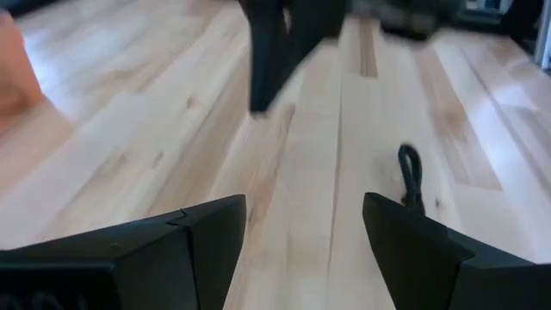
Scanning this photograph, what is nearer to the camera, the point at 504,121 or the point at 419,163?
the point at 419,163

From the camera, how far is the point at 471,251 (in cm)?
6.0

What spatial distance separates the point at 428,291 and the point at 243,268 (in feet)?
0.383

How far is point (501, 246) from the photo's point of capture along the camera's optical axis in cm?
18.5

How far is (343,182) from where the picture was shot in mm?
215

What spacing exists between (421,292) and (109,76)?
33.9cm

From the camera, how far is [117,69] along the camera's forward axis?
310 mm

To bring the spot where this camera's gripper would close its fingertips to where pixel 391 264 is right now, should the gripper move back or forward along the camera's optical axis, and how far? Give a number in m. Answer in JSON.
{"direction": "back", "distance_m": 0.026}

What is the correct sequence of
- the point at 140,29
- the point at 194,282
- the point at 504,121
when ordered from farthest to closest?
the point at 140,29 → the point at 504,121 → the point at 194,282

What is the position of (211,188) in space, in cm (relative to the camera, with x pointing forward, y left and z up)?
(20.3, 4.9, -2.2)

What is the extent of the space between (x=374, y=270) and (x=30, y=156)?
0.262 metres

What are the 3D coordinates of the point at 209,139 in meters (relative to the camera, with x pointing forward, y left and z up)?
(0.239, 0.059, 0.016)

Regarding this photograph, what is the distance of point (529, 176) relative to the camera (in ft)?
0.769

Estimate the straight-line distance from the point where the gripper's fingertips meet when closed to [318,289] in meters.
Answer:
0.075

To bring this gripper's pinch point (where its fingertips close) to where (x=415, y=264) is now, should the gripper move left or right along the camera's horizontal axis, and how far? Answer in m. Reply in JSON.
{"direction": "right", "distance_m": 0.025}

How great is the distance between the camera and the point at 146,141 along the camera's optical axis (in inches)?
9.14

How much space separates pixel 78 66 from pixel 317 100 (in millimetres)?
267

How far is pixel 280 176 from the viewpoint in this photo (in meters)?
0.215

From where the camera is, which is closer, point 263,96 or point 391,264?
point 391,264

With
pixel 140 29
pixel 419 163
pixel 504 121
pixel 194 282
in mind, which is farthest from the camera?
pixel 140 29

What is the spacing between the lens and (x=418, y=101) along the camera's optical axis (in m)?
0.305

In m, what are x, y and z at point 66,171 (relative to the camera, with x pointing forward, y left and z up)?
(0.204, 0.157, -0.010)

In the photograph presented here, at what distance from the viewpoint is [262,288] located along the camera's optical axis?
15.6 centimetres

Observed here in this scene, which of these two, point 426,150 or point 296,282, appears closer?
point 296,282

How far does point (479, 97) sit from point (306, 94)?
0.673ft

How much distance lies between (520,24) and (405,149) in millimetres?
405

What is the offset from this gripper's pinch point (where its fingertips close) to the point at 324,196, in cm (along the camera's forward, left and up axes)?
(9.5, -2.3, -0.9)
